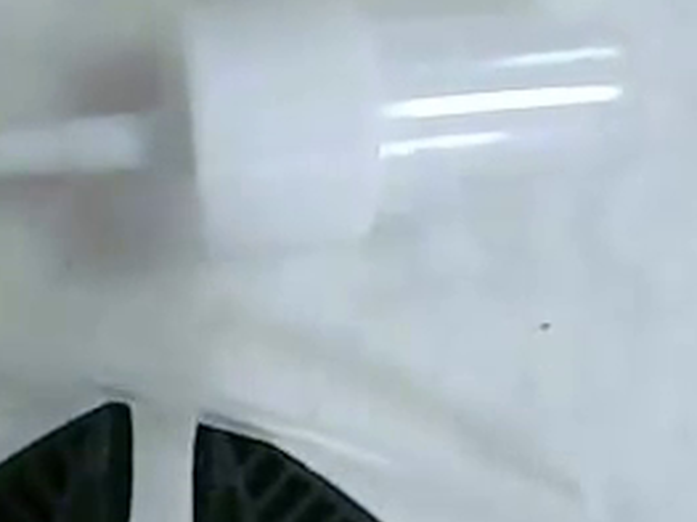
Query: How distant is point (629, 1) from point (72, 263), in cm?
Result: about 8.0 centimetres
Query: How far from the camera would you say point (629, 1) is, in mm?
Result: about 162 millimetres
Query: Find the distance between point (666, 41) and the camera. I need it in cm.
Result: about 16.4 centimetres
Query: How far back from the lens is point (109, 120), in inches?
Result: about 5.8 inches
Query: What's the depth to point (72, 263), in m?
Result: about 0.152 metres
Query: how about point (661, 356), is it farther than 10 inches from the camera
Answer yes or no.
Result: no
